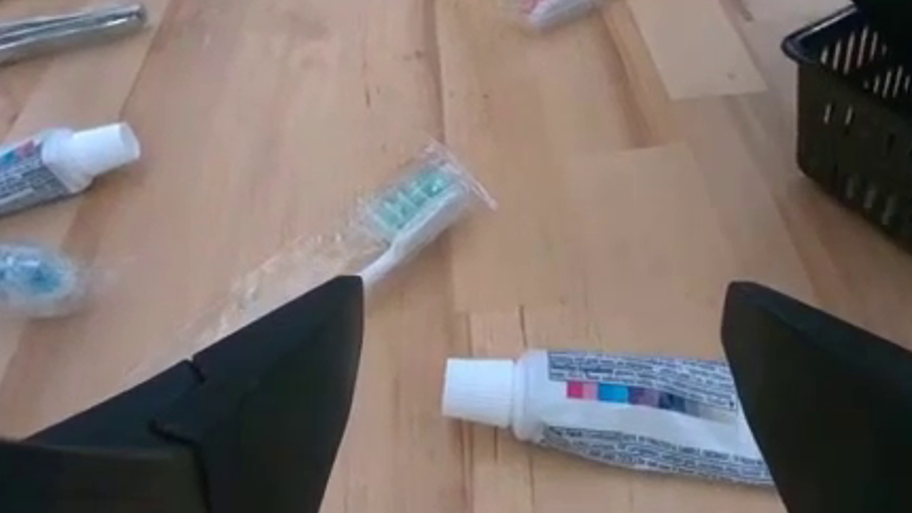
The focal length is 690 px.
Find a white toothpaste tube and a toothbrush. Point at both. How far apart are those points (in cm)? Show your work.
White toothpaste tube: pixel (637, 412), depth: about 17.3 cm
Toothbrush: pixel (435, 193), depth: about 23.1 cm
Gap across the image: about 7.7 cm
Depth gap = 23.1 - 17.3 = 5.8 cm
Total distance = sqrt(gap across the image^2 + depth gap^2) = sqrt(7.7^2 + 5.8^2) = 9.6 cm
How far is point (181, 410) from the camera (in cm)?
6.4
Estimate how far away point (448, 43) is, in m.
0.317
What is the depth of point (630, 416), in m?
0.173
